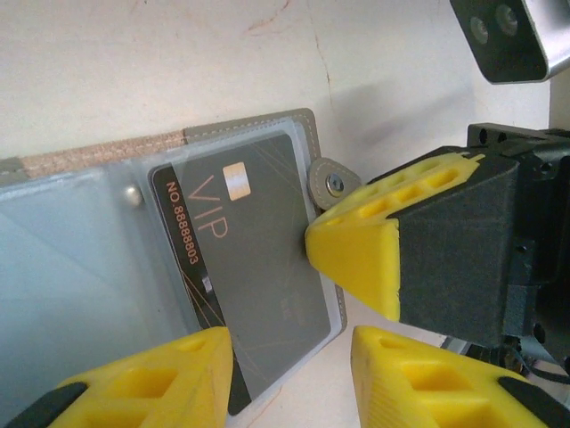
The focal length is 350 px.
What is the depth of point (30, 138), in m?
0.08
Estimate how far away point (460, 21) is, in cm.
12.5
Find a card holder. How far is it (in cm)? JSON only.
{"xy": [71, 285], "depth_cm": 9.2}
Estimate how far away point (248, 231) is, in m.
0.12
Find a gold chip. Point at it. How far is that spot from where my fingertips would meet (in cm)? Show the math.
Where the fingertips would meet: pixel (291, 344), depth ≈ 9.4 cm
Gold chip: pixel (236, 181), depth ≈ 12.1 cm
Forward = object depth - fingertip depth = 12.1 - 9.4 = 2.7 cm
Right of the fingertips ≈ -1.8 cm
Down from the fingertips ≈ -4.6 cm
Distance = √(forward² + right² + down²) = √(2.7² + (-1.8)² + (-4.6)²) = 5.6 cm
